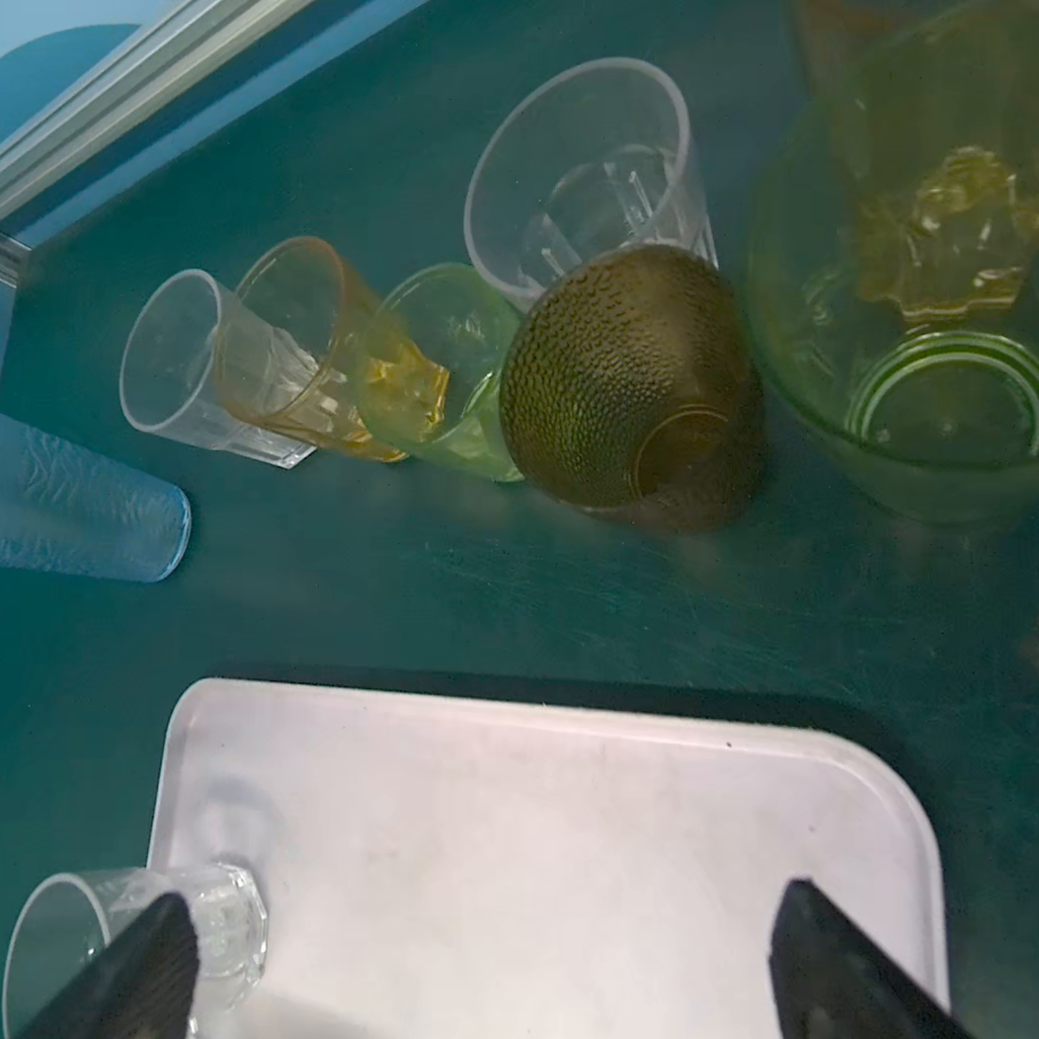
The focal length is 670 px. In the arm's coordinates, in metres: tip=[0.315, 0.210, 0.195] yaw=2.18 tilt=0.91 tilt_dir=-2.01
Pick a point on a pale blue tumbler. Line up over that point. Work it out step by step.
Pale blue tumbler: pixel (5, 496)
Spot straight below the gripper: (725, 819)
Offset right in the image: about -0.323 m
Offset up in the image: about 0.145 m
Image right, in the arm's axes = (cos(yaw), sin(yaw)) = (cos(2.18), sin(2.18)) = (-0.572, 0.820)
Image up, in the arm's axes = (-sin(yaw), cos(yaw)) = (-0.820, -0.572)
Move = offset right * image right + offset up * image up = -0.323 * (-0.572, 0.820) + 0.145 * (-0.820, -0.572) = (0.066, -0.348) m
Goal = tip + move = (0.315, 0.210) + (0.066, -0.348) = (0.381, -0.138) m
Distance to move = sqrt(0.066^2 + (-0.348)^2) = 0.354 m
Lined up before the move (within 0.02 m)? 0.354 >= 0.02, so no
